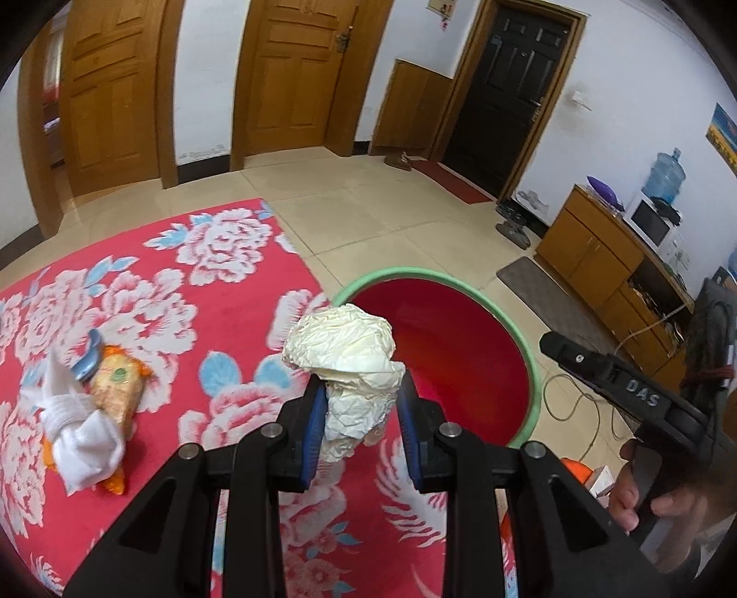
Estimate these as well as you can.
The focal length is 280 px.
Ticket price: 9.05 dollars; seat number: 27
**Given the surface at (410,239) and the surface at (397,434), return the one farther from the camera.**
The surface at (410,239)

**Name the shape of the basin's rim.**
Round

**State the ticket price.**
The ticket price is 9.05 dollars.

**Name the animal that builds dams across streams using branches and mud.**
The beaver

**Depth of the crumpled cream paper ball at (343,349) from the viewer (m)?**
0.10 meters

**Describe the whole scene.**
A gripper with black arms holds a crumpled cream object over a table with a red floral cover, where a red basin, a small packet and a knotted white item also sit. Behind the table is a tiled room with brown wooden doors, a dark door and a red mat. On the right, a wooden cabinet has a large blue water bottle on top, and a hand is visible near the lower right edge.

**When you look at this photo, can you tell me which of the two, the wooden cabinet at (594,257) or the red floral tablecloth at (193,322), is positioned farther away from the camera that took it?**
The wooden cabinet

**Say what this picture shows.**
A black gripper holds a crumpled cream-coloured object above a table with a red floral cover, next to a red basin with a green rim.

